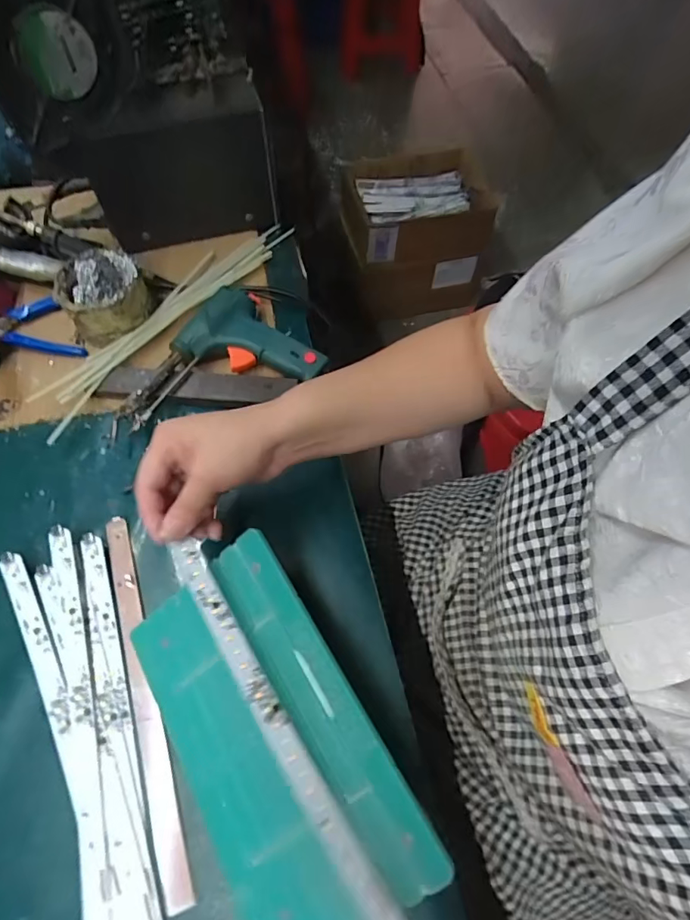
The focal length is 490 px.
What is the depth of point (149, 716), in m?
0.374
